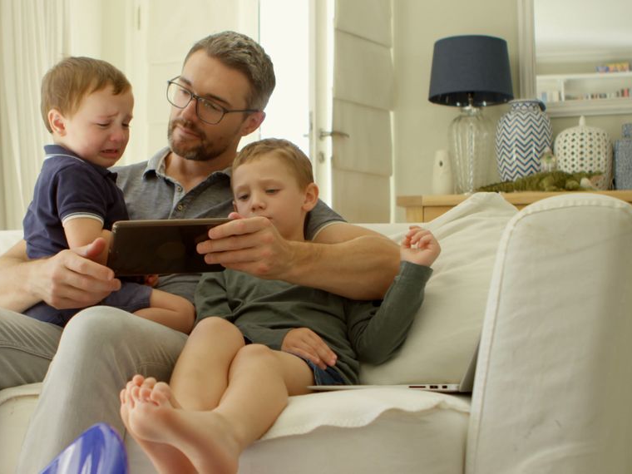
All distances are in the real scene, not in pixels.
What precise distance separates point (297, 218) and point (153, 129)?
3034 mm

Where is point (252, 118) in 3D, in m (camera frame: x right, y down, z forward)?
(-0.15, -0.28, 2.03)

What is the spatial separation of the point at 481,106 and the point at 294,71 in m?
0.97

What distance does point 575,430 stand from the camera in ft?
3.87

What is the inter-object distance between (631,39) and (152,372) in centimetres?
319

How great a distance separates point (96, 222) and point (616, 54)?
301 cm

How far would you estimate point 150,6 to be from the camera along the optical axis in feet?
15.2

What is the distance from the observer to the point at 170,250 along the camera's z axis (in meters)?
1.47

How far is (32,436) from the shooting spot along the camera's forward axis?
122 centimetres

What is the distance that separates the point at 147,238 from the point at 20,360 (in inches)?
12.5

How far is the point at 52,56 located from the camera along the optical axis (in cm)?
422

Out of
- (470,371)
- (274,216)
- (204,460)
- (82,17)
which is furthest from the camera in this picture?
(82,17)

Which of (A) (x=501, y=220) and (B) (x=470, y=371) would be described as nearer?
(B) (x=470, y=371)

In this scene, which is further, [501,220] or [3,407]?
[501,220]

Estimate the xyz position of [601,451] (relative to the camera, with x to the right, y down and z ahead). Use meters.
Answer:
(0.39, 0.29, 1.19)

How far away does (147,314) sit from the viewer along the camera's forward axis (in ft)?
5.22

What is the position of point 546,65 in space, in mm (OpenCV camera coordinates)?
(1068, -796, 4001)

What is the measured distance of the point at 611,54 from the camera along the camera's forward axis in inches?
153

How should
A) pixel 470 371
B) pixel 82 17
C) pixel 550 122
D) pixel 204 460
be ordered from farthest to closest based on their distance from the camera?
pixel 82 17 > pixel 550 122 > pixel 470 371 > pixel 204 460

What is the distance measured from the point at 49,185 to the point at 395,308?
71 cm

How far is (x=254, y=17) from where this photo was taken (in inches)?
175

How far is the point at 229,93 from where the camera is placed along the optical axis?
77.5 inches

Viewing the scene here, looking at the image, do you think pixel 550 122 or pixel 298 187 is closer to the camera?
pixel 298 187
